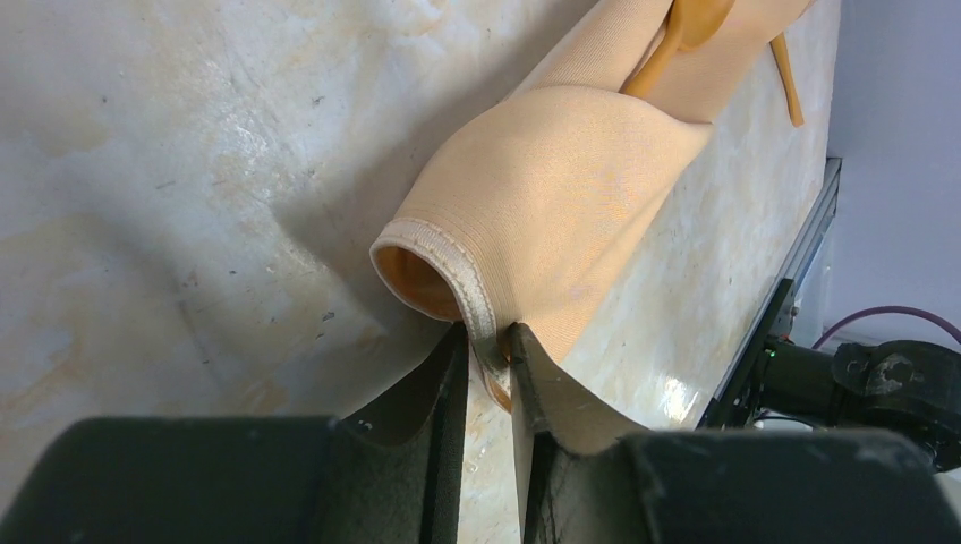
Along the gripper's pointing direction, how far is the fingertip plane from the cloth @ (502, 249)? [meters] 0.006 m
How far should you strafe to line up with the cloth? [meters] 0.004 m to the right
